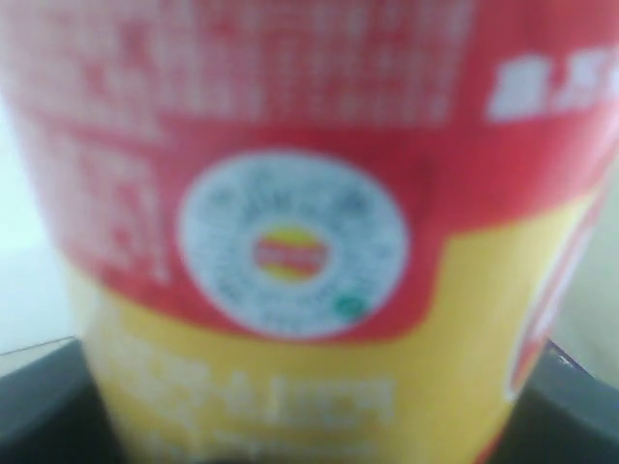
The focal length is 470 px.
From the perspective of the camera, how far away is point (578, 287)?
1.297 ft

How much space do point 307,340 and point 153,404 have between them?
0.92 inches

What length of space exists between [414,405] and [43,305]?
0.348 m

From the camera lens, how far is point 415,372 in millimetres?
60

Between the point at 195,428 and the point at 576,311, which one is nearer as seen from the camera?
the point at 195,428

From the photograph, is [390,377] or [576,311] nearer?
[390,377]

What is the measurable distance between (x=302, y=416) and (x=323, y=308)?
14 millimetres

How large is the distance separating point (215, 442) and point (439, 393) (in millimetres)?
29

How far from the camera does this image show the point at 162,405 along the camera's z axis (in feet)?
0.205

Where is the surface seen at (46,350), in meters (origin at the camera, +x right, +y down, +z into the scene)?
(-0.211, 0.113, 0.390)

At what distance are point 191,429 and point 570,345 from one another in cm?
41.2

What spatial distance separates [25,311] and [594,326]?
433 mm

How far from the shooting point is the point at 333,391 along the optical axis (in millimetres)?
59

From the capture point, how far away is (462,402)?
2.47 inches

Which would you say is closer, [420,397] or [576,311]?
[420,397]

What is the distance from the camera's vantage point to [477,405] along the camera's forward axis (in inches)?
2.53

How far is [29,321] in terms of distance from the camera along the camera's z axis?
1.146 ft

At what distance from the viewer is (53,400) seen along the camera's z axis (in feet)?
0.212

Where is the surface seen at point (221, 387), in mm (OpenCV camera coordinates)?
(-11, 22, 61)

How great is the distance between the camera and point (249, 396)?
60 millimetres

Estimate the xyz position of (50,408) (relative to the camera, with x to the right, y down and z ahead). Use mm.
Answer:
(-34, 26, 63)
